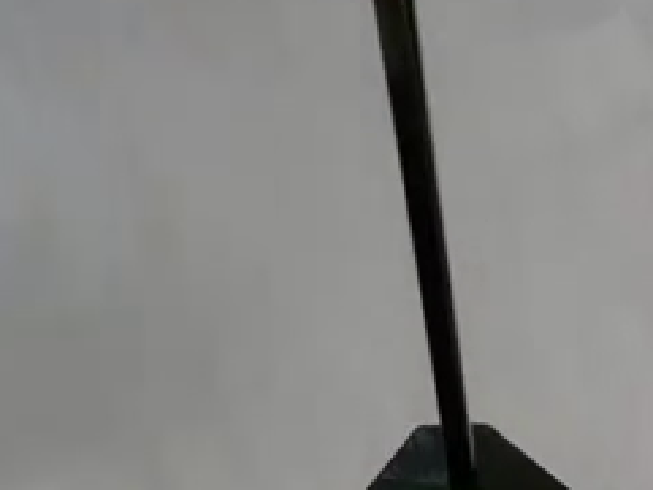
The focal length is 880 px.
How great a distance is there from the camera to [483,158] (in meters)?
0.235

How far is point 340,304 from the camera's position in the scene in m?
0.217

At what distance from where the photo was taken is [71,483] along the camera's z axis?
7.50 inches

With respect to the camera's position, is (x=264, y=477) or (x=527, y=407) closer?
(x=264, y=477)

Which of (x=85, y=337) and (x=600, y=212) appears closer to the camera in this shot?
(x=85, y=337)

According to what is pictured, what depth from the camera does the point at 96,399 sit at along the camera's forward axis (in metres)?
0.194

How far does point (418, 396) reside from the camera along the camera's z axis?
0.736ft

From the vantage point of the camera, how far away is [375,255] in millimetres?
222

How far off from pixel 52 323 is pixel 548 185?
0.135m

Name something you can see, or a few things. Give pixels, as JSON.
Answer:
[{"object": "black utensil", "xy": [421, 236]}]

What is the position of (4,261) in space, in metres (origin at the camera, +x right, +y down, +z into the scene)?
(-0.068, 0.004, 0.188)

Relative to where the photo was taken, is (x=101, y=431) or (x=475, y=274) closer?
(x=101, y=431)

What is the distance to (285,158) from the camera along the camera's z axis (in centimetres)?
21.4

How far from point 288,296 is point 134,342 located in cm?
3.8

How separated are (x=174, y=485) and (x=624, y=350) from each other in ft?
0.441

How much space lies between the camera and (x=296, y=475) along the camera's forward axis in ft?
0.690

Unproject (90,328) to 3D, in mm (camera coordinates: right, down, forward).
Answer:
(-52, 19, 194)

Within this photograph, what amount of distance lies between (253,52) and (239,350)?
0.230 ft
